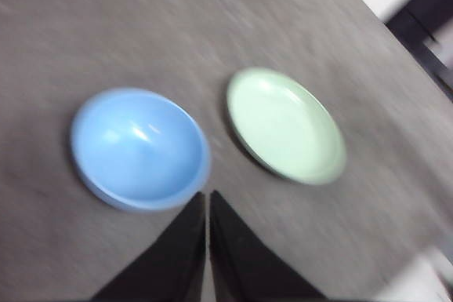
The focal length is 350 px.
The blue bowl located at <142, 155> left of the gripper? yep
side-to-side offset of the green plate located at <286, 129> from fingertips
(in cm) right by 12.0 centimeters
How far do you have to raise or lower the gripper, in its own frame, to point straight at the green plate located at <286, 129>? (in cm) down by 14.1 centimeters
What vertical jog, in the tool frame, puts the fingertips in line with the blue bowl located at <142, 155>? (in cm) down by 11.0 centimeters
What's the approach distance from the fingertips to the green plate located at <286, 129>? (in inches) approximately 15.9 inches
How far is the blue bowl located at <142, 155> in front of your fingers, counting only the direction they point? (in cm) approximately 25.3 centimeters
